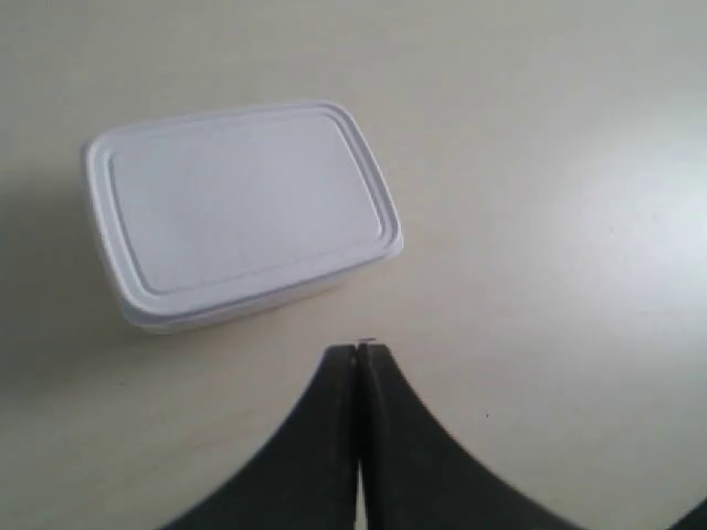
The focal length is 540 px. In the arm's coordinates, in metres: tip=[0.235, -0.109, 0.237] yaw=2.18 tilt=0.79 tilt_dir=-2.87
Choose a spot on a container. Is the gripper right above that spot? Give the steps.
Container: at (238, 211)
Going straight down, the gripper lands at: (224, 433)
Error right in the image ≈ -0.009 m, ignoring height (the point only appears right of the landing spot because of the viewpoint)
Error up in the image ≈ 0.128 m
Image right, in the arm's axes = (cos(yaw), sin(yaw)) = (cos(2.18), sin(2.18)) = (-0.572, 0.820)
Image up, in the arm's axes = (-sin(yaw), cos(yaw)) = (-0.820, -0.572)
Move = error right × image right + error up × image up = -0.009 × (-0.572, 0.820) + 0.128 × (-0.820, -0.572) = (-0.100, -0.081) m
New position = tip + move = (0.235, -0.109) + (-0.100, -0.081) = (0.135, -0.190) m
Distance to move = √((-0.100)² + (-0.081)²) = 0.129 m
Lined up (within 0.02 m)? 0.129 ≥ 0.02, so no
